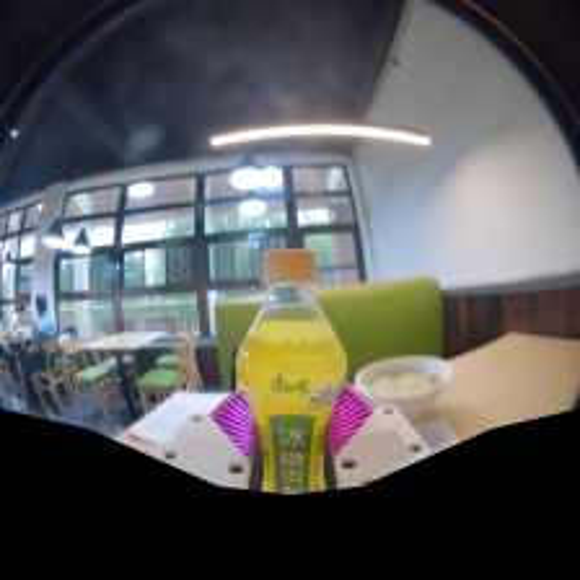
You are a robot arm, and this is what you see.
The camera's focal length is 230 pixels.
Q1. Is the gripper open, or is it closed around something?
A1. Closed around something

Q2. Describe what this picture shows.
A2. A gripper with magenta fingers holds a bottle of yellow drink in a restaurant, with a white bowl on a table, a green seat back, wooden chairs and large windows around it.

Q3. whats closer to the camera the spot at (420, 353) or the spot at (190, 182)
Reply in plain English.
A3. The nearer one is the spot at (420, 353).

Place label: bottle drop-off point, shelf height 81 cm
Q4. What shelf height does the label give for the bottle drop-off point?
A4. 81 cm

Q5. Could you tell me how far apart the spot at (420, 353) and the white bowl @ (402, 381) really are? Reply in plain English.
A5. About 0.95 metres, straight-line.

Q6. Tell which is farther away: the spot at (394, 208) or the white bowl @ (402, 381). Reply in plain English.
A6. The spot at (394, 208) is further.

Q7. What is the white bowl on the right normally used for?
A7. Holding food

